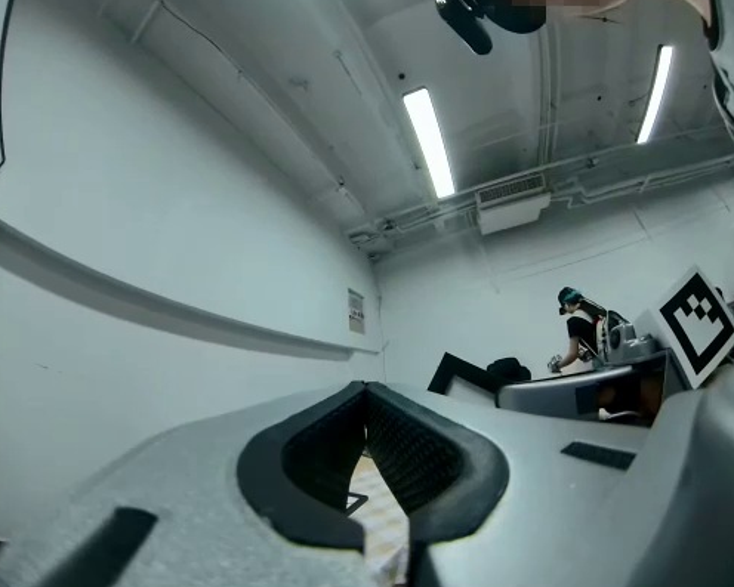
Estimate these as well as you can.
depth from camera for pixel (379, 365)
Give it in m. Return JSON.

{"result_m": 3.123}

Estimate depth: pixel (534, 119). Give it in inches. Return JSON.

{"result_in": 67.3}

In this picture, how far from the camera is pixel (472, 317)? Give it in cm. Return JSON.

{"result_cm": 285.9}

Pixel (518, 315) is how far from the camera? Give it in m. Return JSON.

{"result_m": 2.604}

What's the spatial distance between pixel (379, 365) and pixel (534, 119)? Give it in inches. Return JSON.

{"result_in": 146.1}

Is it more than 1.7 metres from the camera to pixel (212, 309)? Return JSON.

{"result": false}

